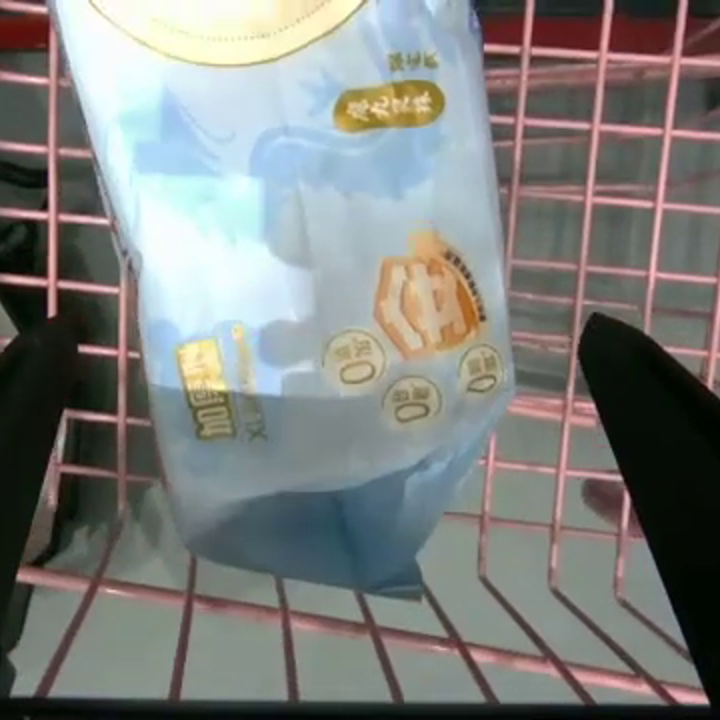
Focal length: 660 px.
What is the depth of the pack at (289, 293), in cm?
12.4
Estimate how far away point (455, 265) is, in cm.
11.9
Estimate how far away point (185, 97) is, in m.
0.114
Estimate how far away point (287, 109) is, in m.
0.113
